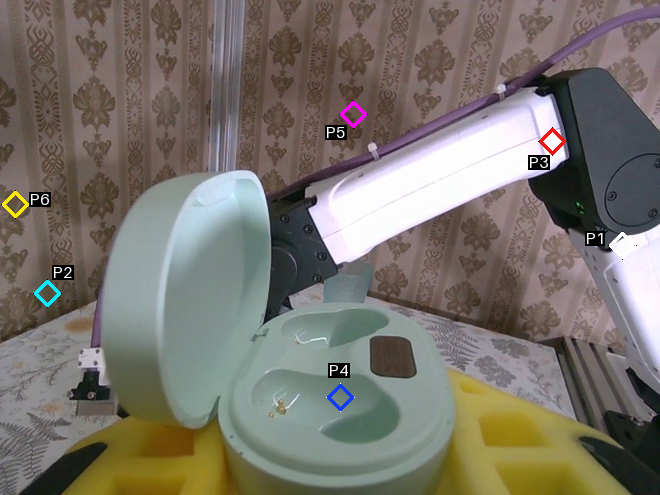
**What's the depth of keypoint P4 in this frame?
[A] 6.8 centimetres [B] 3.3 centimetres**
[A]

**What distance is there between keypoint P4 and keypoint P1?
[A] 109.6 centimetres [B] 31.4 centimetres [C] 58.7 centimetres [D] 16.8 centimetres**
[B]

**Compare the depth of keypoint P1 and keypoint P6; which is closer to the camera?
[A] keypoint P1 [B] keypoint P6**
[A]

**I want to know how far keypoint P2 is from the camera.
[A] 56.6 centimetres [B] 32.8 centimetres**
[A]

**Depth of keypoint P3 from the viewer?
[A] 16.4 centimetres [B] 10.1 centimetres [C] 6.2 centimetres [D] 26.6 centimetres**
[D]

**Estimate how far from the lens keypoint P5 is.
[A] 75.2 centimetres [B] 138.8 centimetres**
[A]

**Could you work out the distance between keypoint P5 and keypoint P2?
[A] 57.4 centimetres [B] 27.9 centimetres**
[A]

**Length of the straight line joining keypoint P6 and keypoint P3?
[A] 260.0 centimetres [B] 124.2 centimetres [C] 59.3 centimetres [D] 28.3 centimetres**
[C]

